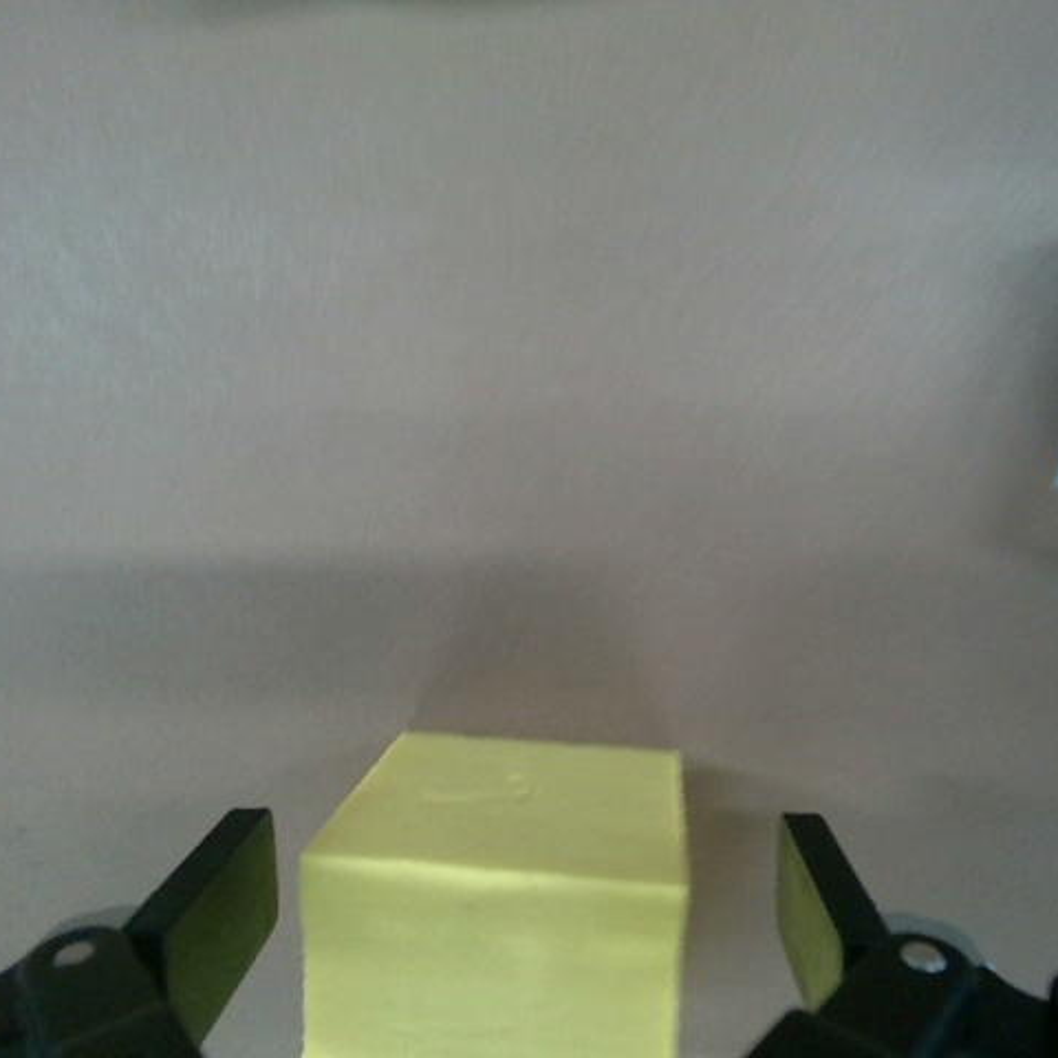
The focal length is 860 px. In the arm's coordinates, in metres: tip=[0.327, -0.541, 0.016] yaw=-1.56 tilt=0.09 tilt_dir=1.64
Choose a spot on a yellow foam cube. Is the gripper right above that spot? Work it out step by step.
Yellow foam cube: at (497, 887)
Spot straight below the gripper: (526, 861)
Error right in the image ~ 0.002 m
Error up in the image ~ 0.015 m, after correcting for the viewing angle (in raw pixels, the point is below the landing spot)
Image right, in the arm's axes = (cos(yaw), sin(yaw)) = (cos(-1.56), sin(-1.56)) = (0.011, -1.000)
Image up, in the arm's axes = (-sin(yaw), cos(yaw)) = (1.000, 0.011)
Move = error right * image right + error up * image up = 0.002 * (0.011, -1.000) + 0.015 * (1.000, 0.011) = (0.015, -0.002) m
Target = tip + move = (0.327, -0.541) + (0.015, -0.002) = (0.342, -0.543) m
Length of the move = sqrt(0.015**2 + (-0.002)**2) = 0.015 m
Lined up (within 0.02 m)? 0.015 < 0.02, so yes
